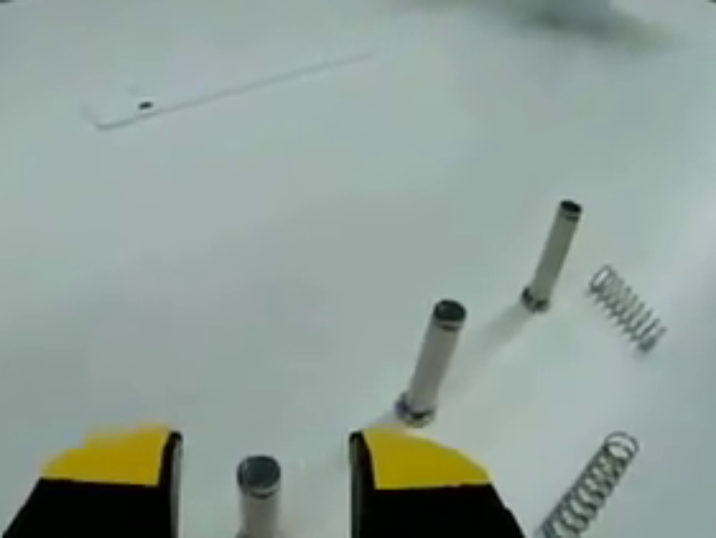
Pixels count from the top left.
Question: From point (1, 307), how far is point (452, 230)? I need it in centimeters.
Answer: Roughly 25 cm.

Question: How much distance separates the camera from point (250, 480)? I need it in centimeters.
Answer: 13 cm, roughly.

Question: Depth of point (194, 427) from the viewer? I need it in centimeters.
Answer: Its depth is about 20 cm.

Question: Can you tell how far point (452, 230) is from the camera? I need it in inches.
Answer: Estimated at 12 in.

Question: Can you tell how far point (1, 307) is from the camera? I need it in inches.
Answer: 9 in.

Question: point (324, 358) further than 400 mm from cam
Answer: No.

